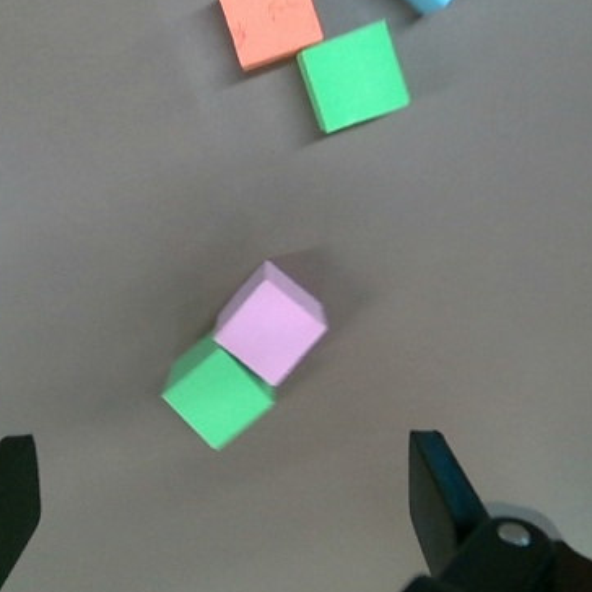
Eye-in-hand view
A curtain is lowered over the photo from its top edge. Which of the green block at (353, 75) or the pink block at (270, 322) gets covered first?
the green block
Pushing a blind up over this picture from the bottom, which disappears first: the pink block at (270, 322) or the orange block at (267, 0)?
the pink block
